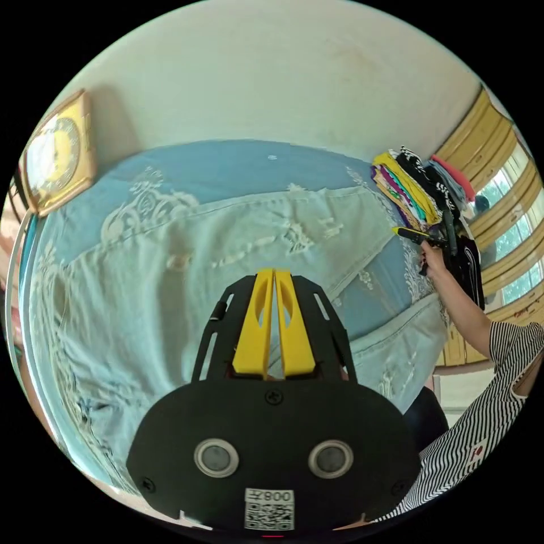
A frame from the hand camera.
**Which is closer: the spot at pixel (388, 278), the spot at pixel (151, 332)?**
The spot at pixel (151, 332)

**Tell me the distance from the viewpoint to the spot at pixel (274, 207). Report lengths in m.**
Approx. 0.420 m

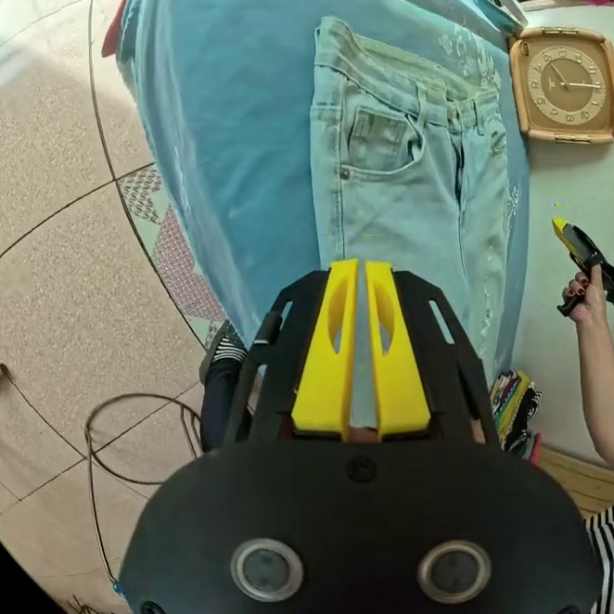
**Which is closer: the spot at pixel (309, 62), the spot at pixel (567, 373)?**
The spot at pixel (309, 62)

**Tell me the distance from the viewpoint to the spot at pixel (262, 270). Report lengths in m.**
Approx. 0.312 m

